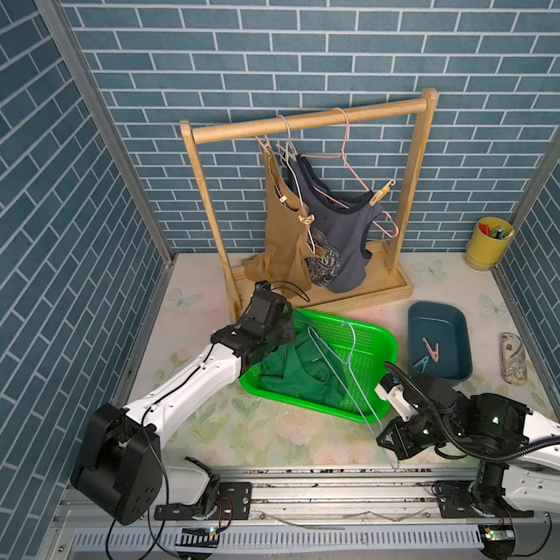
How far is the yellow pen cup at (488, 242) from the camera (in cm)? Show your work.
Real span ≈ 12.6 cm
Edges: (471, 234), (504, 251)
Span in pixels = √((504 - 471)² + (251 - 234)²) = 37 px
Focal length ≈ 340 px
Distance = focal length · real span / span in pixels = 340 · 12.6 / 37 = 115.8 cm
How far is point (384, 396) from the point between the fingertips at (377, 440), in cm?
10.3
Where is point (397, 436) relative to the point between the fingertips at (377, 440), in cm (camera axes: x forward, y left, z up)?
-9.2, -2.0, 5.0
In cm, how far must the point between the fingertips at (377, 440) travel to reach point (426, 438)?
13.6
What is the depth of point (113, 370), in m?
0.948
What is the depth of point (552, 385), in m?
0.981
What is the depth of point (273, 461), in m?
0.809
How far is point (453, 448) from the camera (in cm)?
83.1
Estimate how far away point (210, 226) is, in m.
0.810
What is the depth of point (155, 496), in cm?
46.0
